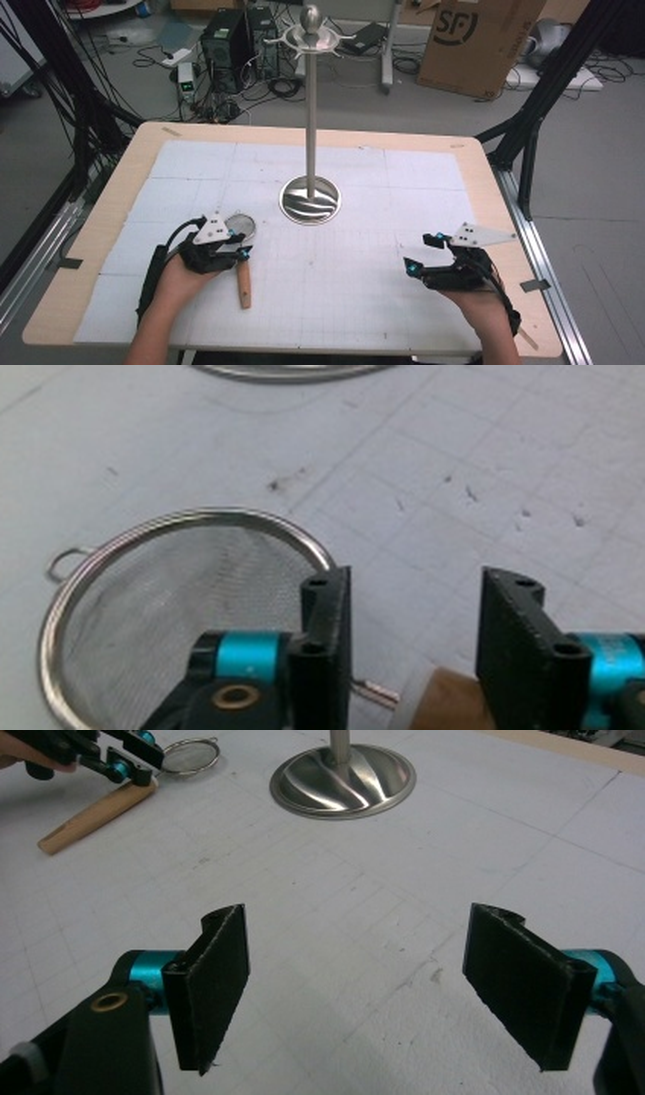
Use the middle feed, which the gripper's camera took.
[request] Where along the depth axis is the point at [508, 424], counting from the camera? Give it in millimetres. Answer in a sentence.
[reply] The point at [508, 424] sits 168 millimetres from the camera.
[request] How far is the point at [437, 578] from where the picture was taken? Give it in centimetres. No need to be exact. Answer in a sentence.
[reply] The point at [437, 578] has a depth from the camera of 14 centimetres.
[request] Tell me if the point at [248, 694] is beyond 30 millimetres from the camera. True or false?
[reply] True.
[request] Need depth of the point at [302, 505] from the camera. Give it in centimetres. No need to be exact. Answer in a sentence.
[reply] Along the camera's viewing axis, the point at [302, 505] is 16 centimetres out.
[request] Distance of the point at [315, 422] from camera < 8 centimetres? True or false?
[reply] False.
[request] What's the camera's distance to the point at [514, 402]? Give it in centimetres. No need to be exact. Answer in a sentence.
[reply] From the viewpoint of this photo, the point at [514, 402] is 17 centimetres away.
